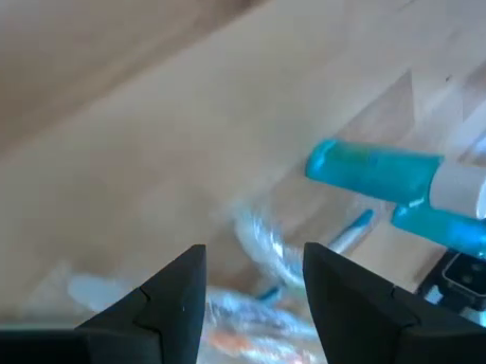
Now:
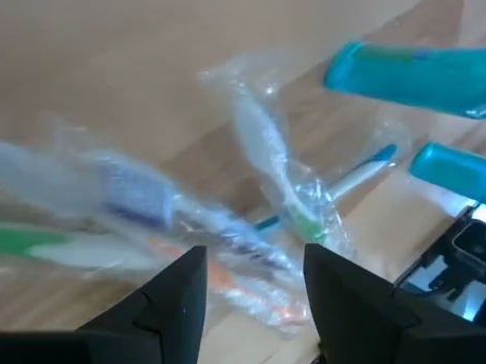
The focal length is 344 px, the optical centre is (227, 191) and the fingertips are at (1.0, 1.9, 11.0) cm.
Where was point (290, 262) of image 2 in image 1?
[295, 320]
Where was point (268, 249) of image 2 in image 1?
[273, 314]
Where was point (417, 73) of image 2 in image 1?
[371, 173]
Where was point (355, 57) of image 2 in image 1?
[326, 156]
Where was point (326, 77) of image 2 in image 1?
[307, 169]
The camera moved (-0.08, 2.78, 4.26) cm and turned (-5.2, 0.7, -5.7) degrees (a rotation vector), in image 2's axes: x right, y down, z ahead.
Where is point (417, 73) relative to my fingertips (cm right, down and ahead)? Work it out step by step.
Same point in image 1: (371, 173)
Lens distortion: small
Without the rotation = (371, 173) rotated by (5.2, -0.7, 5.7) degrees = (370, 156)
Disparity in y = 156 - 73 = 83 px
Pixels from centre = 156 - 191 = -35 px
Depth = (focal length * move down - pixels from centre * move ahead) / disparity = (344 * 2.78 - (-35) * 4.26) / 83 = (956.32 - (-149.1)) / 83 = 1105.42 / 83 = 13.3 cm
Right of the camera = (x - centre x) * depth / focal length = (417 - 227) * 13.3 / 344 = 7.3 cm
Down from the camera = (y - centre y) * depth / focal length = (73 - 191) * 13.3 / 344 = -4.6 cm
From the fingertips = (right, down, depth) - fingertips = (7.3, -4.6, 13.3) - (1.0, 1.9, 11.0) = (6.3, -6.5, 2.3) cm
Between the fingers? no
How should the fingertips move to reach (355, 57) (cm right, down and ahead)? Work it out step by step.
Same point in image 1: (326, 156)
Lens distortion: small
Without the rotation = (326, 156) rotated by (5.2, -0.7, 5.7) degrees = (327, 134)
Disparity in y = 134 - 57 = 77 px
Pixels from centre = 134 - 191 = -57 px
Depth = (focal length * move down - pixels from centre * move ahead) / disparity = (344 * 2.78 - (-57) * 4.26) / 77 = (956.32 - (-242.82)) / 77 = 1199.14 / 77 = 15.6 cm
Right of the camera = (x - centre x) * depth / focal length = (355 - 227) * 15.6 / 344 = 5.8 cm
Down from the camera = (y - centre y) * depth / focal length = (57 - 191) * 15.6 / 344 = -6.1 cm
From the fingertips = (right, down, depth) - fingertips = (5.8, -6.1, 15.6) - (1.0, 1.9, 11.0) = (4.8, -8.0, 4.6) cm
Between the fingers? no
